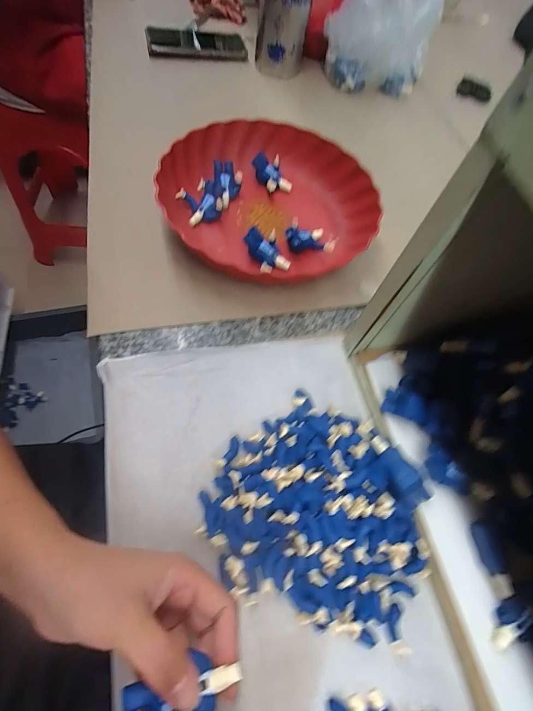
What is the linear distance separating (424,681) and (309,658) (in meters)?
0.084

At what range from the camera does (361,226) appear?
392mm

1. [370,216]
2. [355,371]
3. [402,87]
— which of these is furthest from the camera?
[402,87]

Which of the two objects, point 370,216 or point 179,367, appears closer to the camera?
point 179,367

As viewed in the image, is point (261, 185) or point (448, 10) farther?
point (448, 10)

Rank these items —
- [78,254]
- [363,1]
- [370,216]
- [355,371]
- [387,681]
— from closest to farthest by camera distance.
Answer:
[387,681], [355,371], [370,216], [363,1], [78,254]

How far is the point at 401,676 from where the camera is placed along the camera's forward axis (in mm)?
234

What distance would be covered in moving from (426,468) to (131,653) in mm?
226

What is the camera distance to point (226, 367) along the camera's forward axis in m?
0.321

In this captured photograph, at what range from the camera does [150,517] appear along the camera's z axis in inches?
10.30

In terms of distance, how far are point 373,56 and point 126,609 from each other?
734 millimetres

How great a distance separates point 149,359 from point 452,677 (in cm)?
33.5

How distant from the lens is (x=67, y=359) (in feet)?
3.437

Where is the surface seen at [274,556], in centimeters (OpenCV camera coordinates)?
(0.6, 14.6, 24.6)

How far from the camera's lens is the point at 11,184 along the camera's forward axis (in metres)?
1.069

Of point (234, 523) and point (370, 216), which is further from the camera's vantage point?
point (370, 216)

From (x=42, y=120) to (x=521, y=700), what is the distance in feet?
3.990

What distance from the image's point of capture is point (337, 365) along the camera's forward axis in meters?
0.335

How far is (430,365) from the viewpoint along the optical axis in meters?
0.300

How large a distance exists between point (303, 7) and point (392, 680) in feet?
2.612

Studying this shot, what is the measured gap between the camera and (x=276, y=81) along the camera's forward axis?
57.7cm

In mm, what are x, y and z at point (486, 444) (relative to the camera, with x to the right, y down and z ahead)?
(170, 69, 261)

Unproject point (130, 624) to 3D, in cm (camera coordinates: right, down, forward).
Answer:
(-6.9, 13.7, 17.2)
